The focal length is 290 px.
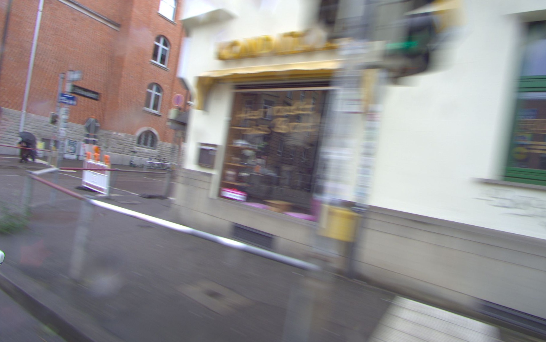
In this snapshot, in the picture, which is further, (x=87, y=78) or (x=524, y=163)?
(x=87, y=78)

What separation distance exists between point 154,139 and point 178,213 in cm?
2388

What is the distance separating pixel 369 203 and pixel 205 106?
382cm

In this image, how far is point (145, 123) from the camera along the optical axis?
2674cm

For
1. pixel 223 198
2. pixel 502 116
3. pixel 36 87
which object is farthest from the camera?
pixel 36 87

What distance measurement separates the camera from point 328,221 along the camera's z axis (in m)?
4.37

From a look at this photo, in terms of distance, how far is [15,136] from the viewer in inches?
819

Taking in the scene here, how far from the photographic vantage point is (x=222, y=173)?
591cm

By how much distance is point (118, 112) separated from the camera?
24676mm

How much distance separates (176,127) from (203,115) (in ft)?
12.9

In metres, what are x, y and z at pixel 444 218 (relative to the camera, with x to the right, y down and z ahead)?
(2.15, 0.58, 3.62)

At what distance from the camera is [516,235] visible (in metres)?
3.19

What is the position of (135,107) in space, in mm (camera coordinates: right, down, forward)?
(-11908, -5295, 25741)

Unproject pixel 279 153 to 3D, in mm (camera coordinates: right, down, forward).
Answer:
(238, -627, 11127)

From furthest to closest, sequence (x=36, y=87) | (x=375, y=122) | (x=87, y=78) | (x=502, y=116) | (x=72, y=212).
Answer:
(x=87, y=78) → (x=36, y=87) → (x=72, y=212) → (x=375, y=122) → (x=502, y=116)

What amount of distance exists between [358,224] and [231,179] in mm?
2722

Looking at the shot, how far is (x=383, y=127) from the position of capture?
4.17 metres

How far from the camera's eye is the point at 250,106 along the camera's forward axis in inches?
248

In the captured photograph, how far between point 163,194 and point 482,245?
11.4 m

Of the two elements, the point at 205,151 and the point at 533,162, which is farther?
the point at 533,162

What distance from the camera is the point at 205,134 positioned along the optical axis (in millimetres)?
6231

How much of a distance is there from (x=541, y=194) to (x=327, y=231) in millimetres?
2508

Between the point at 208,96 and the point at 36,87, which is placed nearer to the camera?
the point at 208,96
